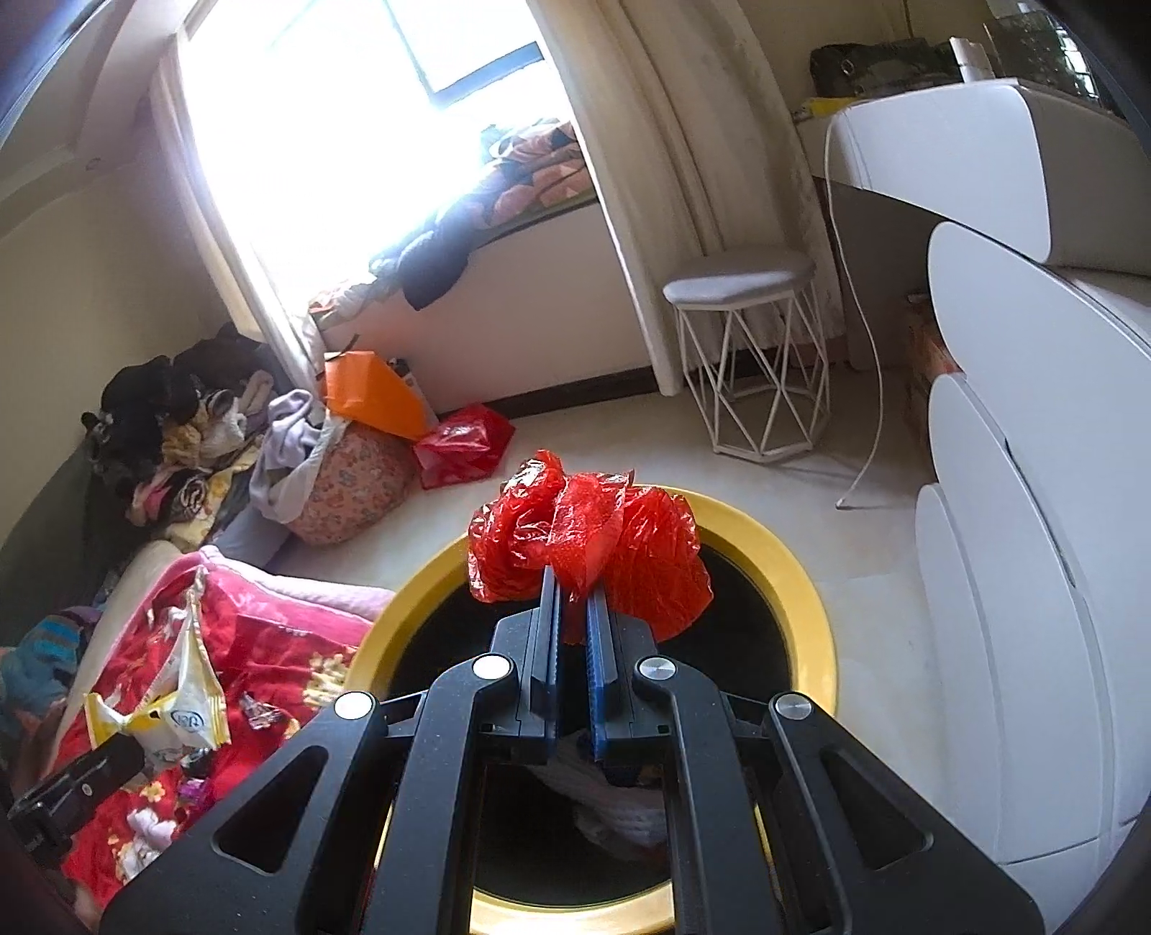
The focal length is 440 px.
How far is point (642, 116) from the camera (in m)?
0.78
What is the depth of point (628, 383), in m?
1.45
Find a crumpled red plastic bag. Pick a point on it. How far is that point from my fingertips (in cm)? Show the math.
Where the fingertips would meet: pixel (577, 594), depth ≈ 12.9 cm
Crumpled red plastic bag: pixel (587, 544), depth ≈ 11.4 cm
Forward = object depth - fingertip depth = 11.4 - 12.9 = -1.5 cm
Right of the fingertips ≈ 0.3 cm
Down from the fingertips ≈ -1.8 cm
Distance = √(forward² + right² + down²) = √((-1.5)² + 0.3² + (-1.8)²) = 2.4 cm
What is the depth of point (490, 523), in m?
0.14
